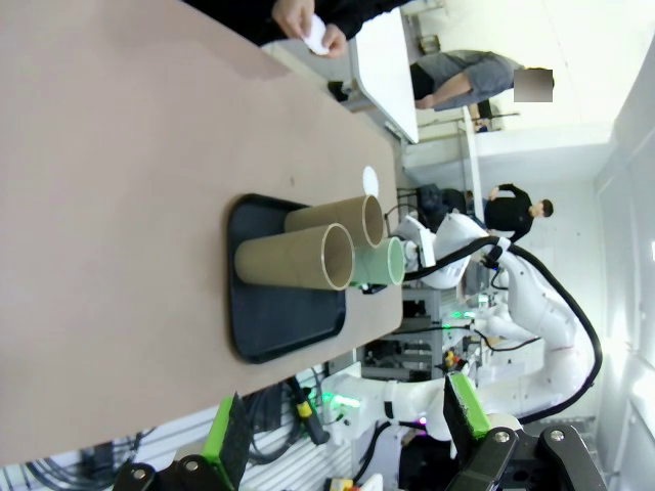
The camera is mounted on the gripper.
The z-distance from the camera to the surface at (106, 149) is 353 mm.
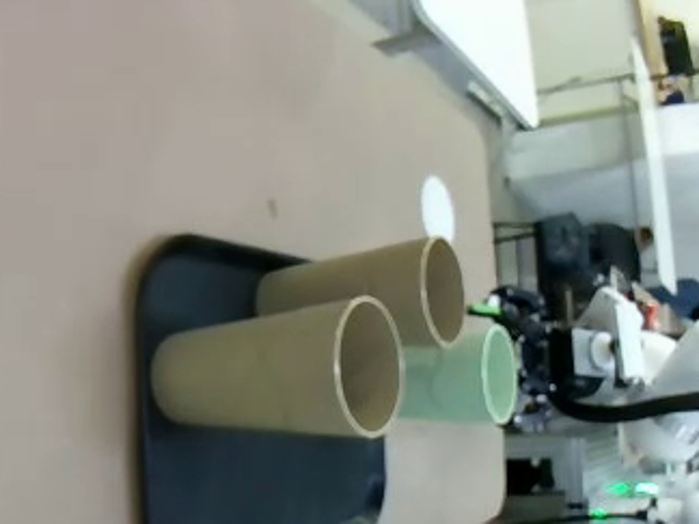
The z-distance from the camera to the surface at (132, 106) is 535 mm.
